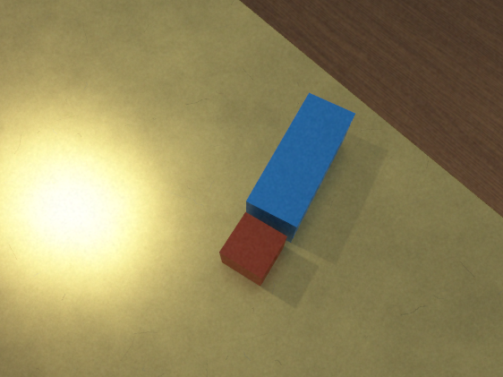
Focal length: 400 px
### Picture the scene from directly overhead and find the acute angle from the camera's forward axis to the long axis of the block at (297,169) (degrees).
27°

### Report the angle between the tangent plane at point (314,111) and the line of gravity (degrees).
90°

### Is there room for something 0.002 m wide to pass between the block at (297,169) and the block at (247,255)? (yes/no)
yes

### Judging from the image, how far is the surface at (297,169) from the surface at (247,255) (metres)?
0.066 m

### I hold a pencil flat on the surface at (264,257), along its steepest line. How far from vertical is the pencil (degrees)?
90°

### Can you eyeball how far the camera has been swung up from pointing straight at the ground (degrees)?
22°

